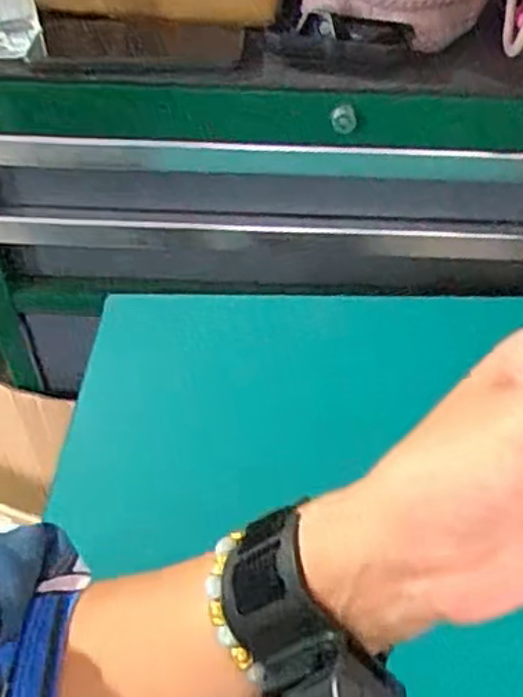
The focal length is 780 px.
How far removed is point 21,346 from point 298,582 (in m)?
0.582

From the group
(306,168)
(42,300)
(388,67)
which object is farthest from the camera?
(42,300)

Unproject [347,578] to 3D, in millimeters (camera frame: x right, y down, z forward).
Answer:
(27, 71, 240)

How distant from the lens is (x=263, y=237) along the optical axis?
0.676m

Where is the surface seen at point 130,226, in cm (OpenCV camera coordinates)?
(-11.0, -10.5, 67.2)

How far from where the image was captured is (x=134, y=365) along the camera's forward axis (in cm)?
64.6

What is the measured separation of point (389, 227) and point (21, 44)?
0.322 meters

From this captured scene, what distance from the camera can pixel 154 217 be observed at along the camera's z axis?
665mm

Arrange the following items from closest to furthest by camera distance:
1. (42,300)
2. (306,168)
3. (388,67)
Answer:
(388,67) < (306,168) < (42,300)

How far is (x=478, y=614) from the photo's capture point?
23.3 cm

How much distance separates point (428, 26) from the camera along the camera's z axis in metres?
0.593

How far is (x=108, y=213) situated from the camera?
26.14 inches

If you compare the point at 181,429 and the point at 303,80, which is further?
the point at 181,429

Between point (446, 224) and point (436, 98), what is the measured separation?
12.3 centimetres

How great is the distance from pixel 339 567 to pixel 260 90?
417 millimetres

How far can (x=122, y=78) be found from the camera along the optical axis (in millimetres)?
572

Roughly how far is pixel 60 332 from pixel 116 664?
502mm

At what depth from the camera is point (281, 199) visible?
2.117ft

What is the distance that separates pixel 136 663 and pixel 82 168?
438 millimetres

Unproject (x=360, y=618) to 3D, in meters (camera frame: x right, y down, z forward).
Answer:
(0.031, 0.085, 0.246)

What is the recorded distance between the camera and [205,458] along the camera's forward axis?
67.5 centimetres

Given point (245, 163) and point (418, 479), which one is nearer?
point (418, 479)
